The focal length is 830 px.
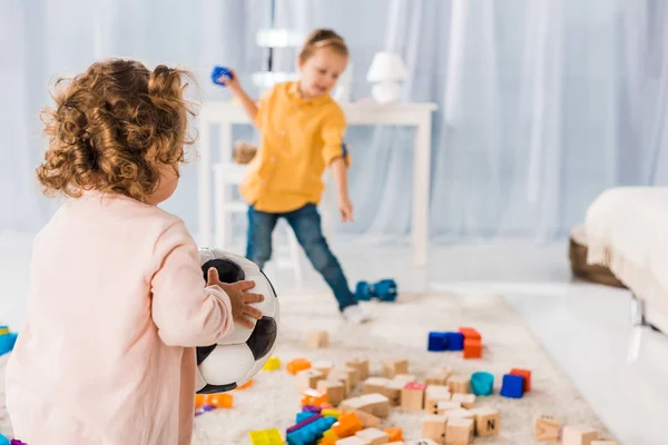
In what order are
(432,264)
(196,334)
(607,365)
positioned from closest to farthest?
(196,334), (607,365), (432,264)

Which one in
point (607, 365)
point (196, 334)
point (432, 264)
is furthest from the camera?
point (432, 264)

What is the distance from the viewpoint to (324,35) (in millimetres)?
2322

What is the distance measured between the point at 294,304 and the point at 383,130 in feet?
4.62

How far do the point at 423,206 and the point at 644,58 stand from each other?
4.45 ft

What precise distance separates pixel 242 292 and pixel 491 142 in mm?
2792

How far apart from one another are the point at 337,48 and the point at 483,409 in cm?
112

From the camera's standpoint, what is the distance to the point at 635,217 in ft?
7.03

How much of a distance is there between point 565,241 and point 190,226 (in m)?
1.74

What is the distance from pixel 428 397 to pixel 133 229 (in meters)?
0.88

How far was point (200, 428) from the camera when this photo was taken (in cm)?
158

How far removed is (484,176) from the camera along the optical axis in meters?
3.84

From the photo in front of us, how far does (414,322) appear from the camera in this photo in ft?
7.88

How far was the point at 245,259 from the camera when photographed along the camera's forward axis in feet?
4.13

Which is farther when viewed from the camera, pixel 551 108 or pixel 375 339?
pixel 551 108

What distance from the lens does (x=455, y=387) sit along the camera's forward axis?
180 centimetres

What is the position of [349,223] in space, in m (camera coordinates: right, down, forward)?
(0.07, 0.00, 3.85)

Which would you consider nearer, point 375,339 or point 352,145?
point 375,339

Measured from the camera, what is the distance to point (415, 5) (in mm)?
3715

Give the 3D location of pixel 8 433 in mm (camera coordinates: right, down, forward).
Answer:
(-595, 385, 1507)

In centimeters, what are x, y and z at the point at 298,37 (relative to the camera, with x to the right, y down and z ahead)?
(-16, -83, 370)

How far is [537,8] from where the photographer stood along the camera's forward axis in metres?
3.75
